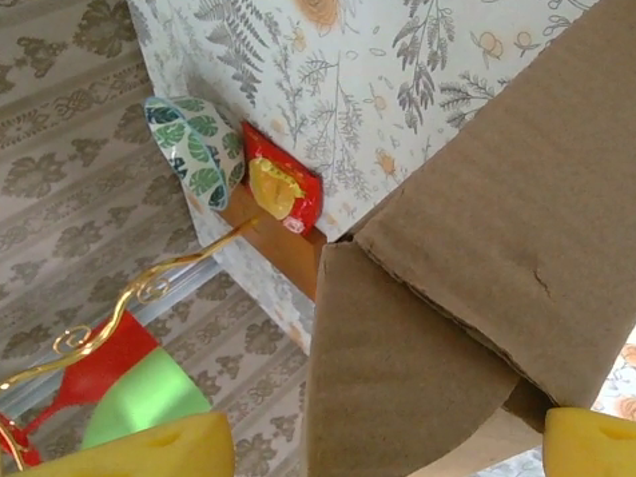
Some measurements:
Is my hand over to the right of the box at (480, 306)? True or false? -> False.
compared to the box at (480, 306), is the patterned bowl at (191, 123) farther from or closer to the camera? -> Farther.
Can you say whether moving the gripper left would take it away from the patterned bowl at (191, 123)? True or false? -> False.
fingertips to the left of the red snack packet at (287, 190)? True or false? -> False.
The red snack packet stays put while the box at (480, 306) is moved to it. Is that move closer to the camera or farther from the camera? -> Farther.
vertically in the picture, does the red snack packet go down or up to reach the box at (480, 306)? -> Down.
